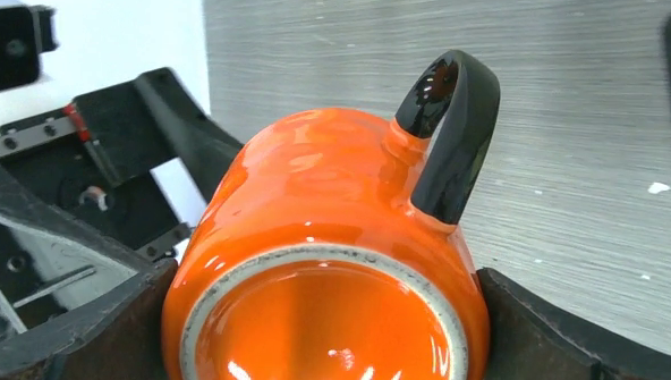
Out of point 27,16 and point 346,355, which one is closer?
point 346,355

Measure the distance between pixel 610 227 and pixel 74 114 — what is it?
0.352 metres

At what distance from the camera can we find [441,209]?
0.113 meters

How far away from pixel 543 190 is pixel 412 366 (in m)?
0.308

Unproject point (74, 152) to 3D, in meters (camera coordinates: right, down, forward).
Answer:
(-0.134, -0.019, 0.252)

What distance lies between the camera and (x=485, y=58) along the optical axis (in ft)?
1.315

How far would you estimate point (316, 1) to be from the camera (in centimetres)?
53.3

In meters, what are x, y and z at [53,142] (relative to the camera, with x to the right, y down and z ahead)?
(-0.139, -0.023, 0.243)

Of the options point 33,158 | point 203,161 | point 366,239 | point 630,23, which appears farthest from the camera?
point 630,23

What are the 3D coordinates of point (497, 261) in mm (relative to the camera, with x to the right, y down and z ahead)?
(140, 62, 421)

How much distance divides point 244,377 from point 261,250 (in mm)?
35

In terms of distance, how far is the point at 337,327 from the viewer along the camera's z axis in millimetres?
113

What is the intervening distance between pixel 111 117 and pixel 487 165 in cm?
29.0

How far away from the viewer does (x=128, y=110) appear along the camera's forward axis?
0.273 meters

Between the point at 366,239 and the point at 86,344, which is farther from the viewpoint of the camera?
the point at 366,239

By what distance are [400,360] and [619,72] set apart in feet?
1.000

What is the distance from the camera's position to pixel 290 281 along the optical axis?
0.109 m

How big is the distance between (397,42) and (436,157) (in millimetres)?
374

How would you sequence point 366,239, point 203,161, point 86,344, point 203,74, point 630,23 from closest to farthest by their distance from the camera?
point 86,344 → point 366,239 → point 203,161 → point 630,23 → point 203,74

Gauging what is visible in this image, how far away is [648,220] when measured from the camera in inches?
13.00

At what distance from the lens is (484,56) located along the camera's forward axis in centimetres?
40.1

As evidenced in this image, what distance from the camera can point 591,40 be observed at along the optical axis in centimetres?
34.1

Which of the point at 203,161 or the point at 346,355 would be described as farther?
the point at 203,161
